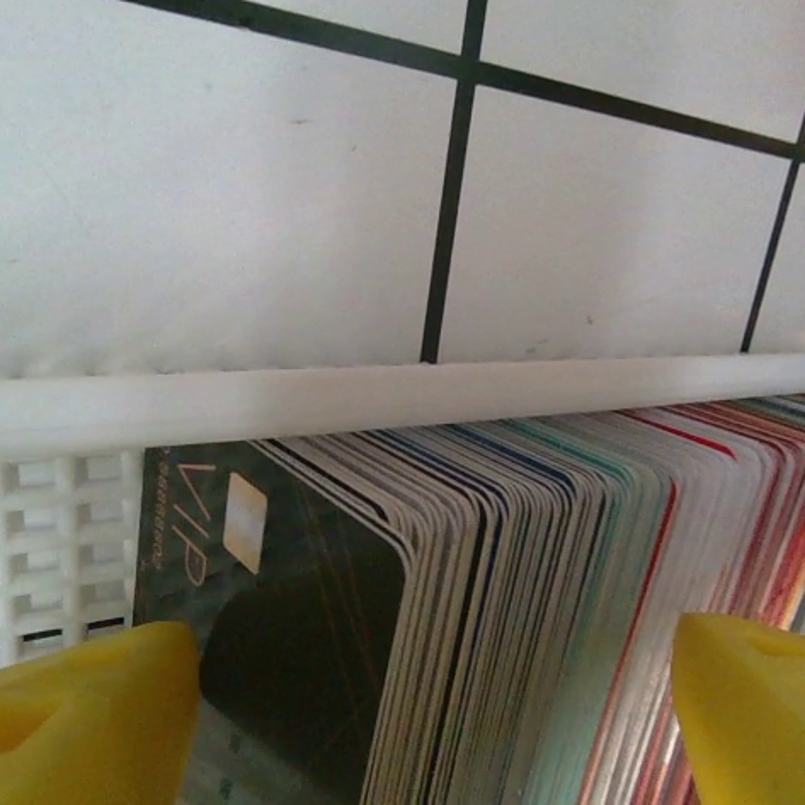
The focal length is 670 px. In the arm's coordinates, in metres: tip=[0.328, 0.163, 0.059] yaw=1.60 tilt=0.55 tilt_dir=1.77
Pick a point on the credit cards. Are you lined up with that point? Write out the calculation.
Credit cards: at (588, 548)
Spot straight below the gripper: (431, 651)
Error right in the image ≈ 0.017 m
Error up in the image ≈ 0.016 m
Image right, in the arm's axes = (cos(yaw), sin(yaw)) = (cos(1.60), sin(1.60)) = (-0.029, 1.000)
Image up, in the arm's axes = (-sin(yaw), cos(yaw)) = (-1.000, -0.029)
Move = error right * image right + error up * image up = 0.017 * (-0.029, 1.000) + 0.016 * (-1.000, -0.029) = (-0.016, 0.017) m
New position = tip + move = (0.328, 0.163) + (-0.016, 0.017) = (0.312, 0.180) m
Length of the move = sqrt((-0.016)^2 + 0.017^2) = 0.023 m
Lined up (within 0.02 m)? 0.023 >= 0.02, so no
